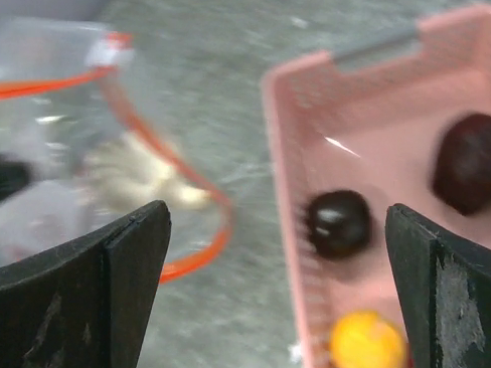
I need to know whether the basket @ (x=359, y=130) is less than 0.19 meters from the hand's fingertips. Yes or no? No
